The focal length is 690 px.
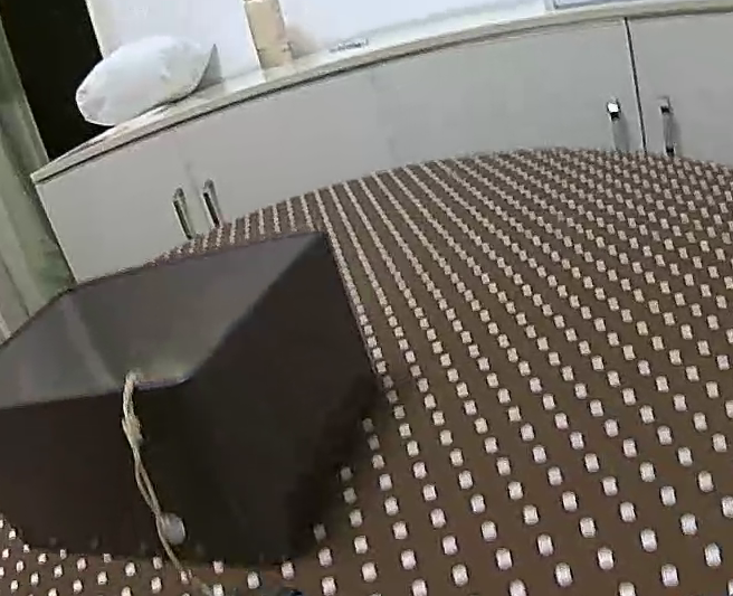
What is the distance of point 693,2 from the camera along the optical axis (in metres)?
0.80

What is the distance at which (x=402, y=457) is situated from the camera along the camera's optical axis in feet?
0.72

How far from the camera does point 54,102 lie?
233.1 centimetres

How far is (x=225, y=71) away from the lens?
1588 mm

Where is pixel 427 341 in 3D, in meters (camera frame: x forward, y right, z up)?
(0.281, 0.025, -0.018)

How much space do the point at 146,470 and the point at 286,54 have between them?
1.33 m

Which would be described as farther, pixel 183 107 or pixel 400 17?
pixel 400 17

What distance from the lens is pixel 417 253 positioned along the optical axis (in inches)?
14.55

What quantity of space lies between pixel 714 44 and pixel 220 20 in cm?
111.9

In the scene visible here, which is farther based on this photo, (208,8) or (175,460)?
(208,8)

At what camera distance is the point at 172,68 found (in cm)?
145.2

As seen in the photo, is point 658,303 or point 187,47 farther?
point 187,47

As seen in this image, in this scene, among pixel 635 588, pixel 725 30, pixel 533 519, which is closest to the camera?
pixel 635 588

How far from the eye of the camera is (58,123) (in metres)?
2.38

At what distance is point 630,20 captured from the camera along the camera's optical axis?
84.1 centimetres

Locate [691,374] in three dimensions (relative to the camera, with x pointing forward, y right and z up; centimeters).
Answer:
(20.9, 10.6, -2.3)

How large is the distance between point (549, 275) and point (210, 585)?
0.636ft

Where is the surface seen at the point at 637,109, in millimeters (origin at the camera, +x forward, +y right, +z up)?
(894, 362, 277)

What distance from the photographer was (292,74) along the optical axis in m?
1.05

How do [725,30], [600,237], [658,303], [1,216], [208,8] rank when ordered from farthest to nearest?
[1,216]
[208,8]
[725,30]
[600,237]
[658,303]

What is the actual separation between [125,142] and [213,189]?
0.20 metres

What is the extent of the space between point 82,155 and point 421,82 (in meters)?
0.68

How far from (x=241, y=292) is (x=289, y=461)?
2.05 inches
